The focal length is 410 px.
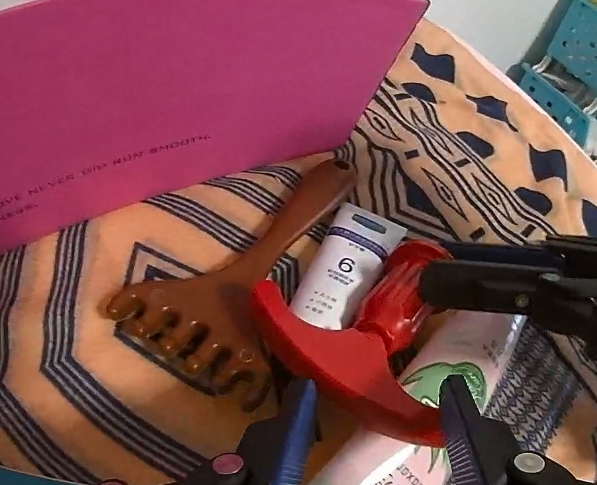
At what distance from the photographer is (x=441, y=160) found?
25.6 centimetres

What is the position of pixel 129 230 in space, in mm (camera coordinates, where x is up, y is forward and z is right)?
(6, 167, -74)

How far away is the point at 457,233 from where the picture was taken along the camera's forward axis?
218 mm

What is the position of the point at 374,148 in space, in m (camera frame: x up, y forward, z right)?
(0.058, 0.241, 0.045)

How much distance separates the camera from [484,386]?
0.437 feet

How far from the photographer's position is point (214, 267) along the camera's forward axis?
0.546ft

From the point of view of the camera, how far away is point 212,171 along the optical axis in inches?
7.44

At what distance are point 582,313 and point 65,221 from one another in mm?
197

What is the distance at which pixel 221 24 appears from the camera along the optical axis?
12.2cm

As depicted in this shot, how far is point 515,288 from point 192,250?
12.7 cm

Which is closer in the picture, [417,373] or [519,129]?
[417,373]

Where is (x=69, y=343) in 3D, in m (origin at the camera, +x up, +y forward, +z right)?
(-0.034, 0.132, -0.087)

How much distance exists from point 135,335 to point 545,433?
184 mm

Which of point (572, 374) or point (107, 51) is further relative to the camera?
point (572, 374)

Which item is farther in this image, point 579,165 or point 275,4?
point 579,165

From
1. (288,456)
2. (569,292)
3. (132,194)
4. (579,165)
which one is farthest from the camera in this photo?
(579,165)

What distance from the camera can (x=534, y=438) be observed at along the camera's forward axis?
0.147m

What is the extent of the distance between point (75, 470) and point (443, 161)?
0.862ft

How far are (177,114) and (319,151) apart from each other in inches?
3.80

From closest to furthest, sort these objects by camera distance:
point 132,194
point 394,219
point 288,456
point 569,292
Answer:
1. point 288,456
2. point 569,292
3. point 132,194
4. point 394,219

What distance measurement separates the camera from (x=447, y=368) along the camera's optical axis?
13.4cm

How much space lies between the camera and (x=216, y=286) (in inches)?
5.99

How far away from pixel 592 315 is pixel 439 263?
59 mm
